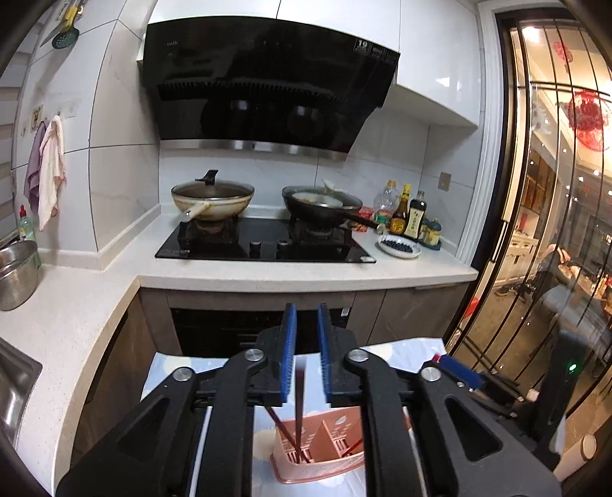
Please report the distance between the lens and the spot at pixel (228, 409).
2.0 inches
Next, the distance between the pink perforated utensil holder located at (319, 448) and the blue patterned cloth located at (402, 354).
13.7 inches
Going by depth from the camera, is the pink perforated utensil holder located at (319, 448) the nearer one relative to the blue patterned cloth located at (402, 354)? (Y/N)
Y
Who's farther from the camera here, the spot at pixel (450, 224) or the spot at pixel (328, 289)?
the spot at pixel (450, 224)
